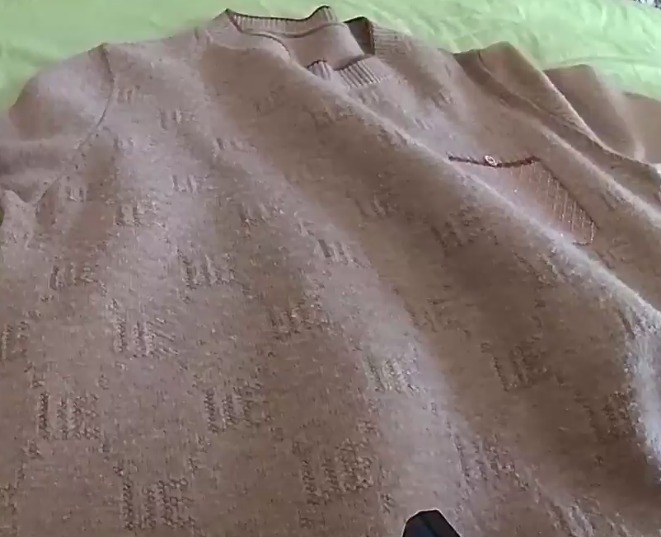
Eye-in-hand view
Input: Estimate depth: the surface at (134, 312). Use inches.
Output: 8.1 inches
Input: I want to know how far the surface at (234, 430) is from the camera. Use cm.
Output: 17.6 centimetres
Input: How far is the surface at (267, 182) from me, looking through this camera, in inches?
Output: 11.2 inches
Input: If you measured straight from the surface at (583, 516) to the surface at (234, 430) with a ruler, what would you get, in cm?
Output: 14.3 centimetres
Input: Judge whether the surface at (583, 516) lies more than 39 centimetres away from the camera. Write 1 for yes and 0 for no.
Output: 0
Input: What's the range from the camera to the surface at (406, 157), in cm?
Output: 28.1 centimetres
